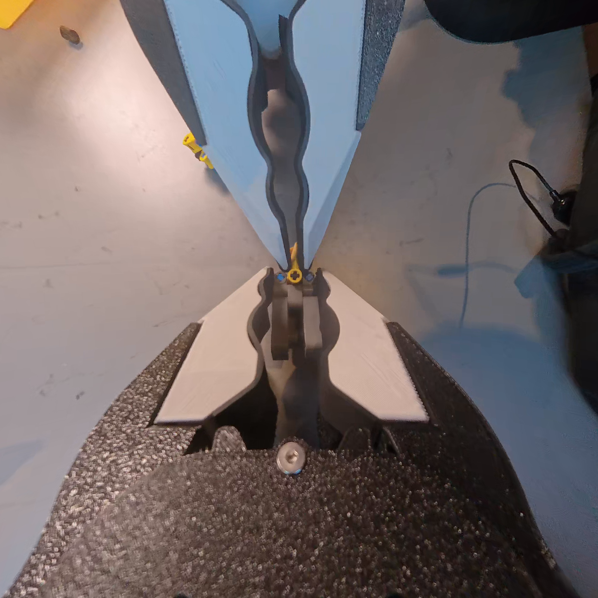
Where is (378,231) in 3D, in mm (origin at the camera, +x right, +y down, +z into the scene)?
(52, -44, 162)

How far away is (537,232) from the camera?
0.163 metres

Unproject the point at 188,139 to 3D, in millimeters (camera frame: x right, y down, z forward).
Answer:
(-67, -97, 153)

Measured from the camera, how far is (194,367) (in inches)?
3.02

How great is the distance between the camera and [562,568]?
0.129 metres

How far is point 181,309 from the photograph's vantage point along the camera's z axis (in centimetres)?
15.1

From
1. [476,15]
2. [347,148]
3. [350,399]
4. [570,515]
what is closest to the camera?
[350,399]

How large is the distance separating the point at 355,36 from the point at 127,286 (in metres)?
0.163

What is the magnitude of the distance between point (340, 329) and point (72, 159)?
21.0 centimetres

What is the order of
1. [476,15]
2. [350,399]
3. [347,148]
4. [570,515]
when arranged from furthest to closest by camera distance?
[476,15] > [570,515] > [347,148] > [350,399]

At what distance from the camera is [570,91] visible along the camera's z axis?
0.600ft

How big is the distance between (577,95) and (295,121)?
0.206 m

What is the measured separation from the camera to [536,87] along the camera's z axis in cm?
18.3

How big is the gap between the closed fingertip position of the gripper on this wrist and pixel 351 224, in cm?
4.9

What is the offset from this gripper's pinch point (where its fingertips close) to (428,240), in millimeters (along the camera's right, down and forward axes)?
(83, -23, 9)

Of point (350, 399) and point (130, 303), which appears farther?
point (130, 303)

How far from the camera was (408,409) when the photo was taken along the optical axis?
0.066 metres

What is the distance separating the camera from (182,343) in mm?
86

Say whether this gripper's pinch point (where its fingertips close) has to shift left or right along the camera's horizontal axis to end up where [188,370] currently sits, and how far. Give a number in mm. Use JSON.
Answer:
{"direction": "left", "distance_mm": 34}

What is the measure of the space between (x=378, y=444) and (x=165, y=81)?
0.440 feet

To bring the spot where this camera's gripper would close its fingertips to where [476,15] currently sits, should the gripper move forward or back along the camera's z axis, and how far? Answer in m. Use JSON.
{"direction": "forward", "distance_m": 0.027}

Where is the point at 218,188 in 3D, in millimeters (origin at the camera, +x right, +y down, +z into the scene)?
(-53, -73, 166)

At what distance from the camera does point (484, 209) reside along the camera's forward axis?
6.53 inches

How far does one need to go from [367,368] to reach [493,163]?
18.7 cm

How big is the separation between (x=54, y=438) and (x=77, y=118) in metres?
0.204

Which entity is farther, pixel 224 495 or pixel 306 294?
pixel 306 294
